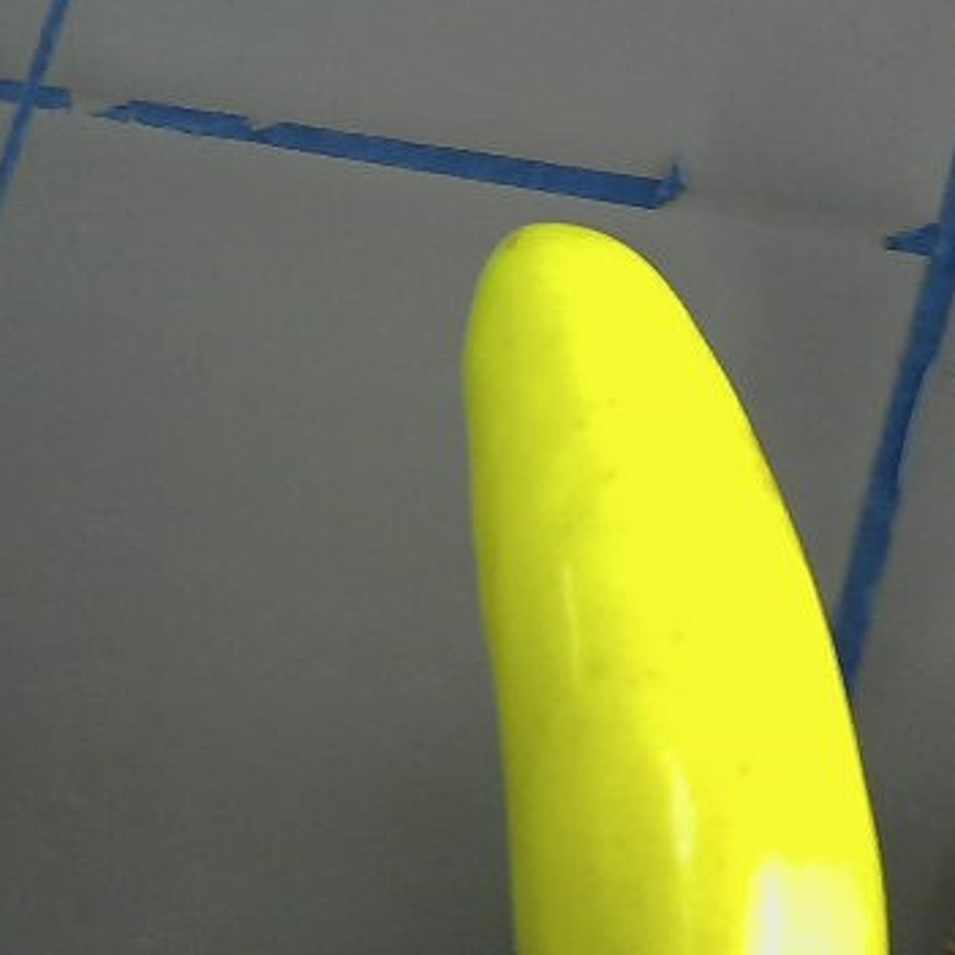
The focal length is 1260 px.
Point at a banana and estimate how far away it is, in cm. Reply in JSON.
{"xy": [697, 858], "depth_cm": 11.0}
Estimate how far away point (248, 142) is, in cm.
49.1
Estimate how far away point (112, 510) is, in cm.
48.1
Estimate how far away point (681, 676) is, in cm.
12.1
